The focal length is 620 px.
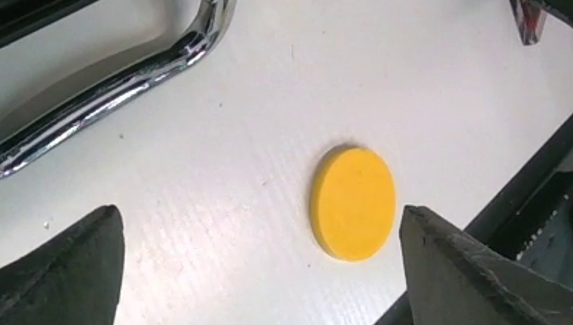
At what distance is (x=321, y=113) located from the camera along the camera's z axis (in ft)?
0.877

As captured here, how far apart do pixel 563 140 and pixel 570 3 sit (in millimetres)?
138

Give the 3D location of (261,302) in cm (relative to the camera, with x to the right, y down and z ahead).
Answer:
(-1.0, 5.5, 24.8)

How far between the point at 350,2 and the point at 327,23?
1.8 centimetres

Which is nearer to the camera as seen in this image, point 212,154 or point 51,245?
point 51,245

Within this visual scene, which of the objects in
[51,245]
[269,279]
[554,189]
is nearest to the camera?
[51,245]

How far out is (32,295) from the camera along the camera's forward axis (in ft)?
0.298

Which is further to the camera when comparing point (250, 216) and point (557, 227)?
point (557, 227)

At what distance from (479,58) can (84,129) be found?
230 millimetres

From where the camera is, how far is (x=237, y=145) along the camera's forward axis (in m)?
0.238

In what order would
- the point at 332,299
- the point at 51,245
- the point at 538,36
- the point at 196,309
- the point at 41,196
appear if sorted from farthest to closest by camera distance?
the point at 538,36 > the point at 332,299 > the point at 196,309 > the point at 41,196 > the point at 51,245

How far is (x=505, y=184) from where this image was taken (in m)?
0.368

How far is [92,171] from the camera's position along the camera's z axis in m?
0.200

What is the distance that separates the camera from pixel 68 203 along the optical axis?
196 mm

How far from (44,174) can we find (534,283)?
0.147 meters

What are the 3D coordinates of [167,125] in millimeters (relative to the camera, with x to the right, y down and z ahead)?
(-42, -13, 218)

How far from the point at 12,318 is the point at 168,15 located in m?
0.153

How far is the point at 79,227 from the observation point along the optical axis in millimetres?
125

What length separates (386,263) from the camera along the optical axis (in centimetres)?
29.9

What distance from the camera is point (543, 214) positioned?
397 millimetres

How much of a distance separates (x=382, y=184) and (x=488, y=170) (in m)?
0.097

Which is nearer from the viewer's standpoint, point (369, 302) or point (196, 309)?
point (196, 309)

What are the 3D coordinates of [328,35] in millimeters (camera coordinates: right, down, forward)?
(18, -55, 269)
